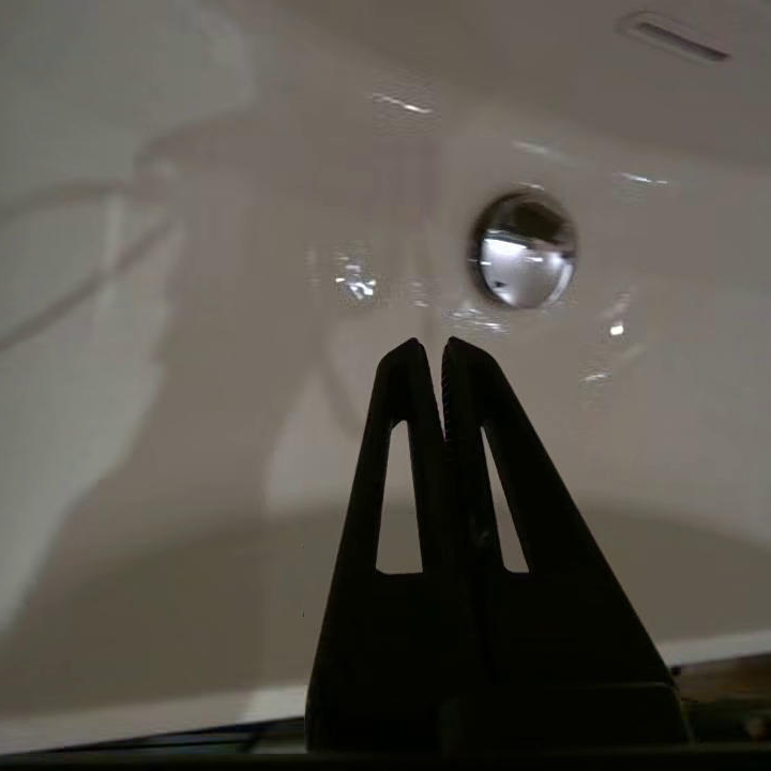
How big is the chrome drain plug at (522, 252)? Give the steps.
Actual span ≈ 6.6 cm
Edge pixels: (517, 310), (529, 192)
Apparent span = √((529 - 517)² + (310 - 192)²) = 119 px
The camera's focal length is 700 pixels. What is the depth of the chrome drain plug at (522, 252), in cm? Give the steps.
Distance from the camera = focal length · actual span / apparent span = 700 · 6.6 / 119 = 38.8 cm
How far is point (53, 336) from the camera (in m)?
0.277
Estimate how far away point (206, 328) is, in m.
0.324
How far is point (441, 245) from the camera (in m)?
0.370
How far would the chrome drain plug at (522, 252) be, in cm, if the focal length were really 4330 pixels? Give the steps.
Distance from the camera = focal length · actual span / apparent span = 4330 · 6.6 / 119 = 240.2 cm
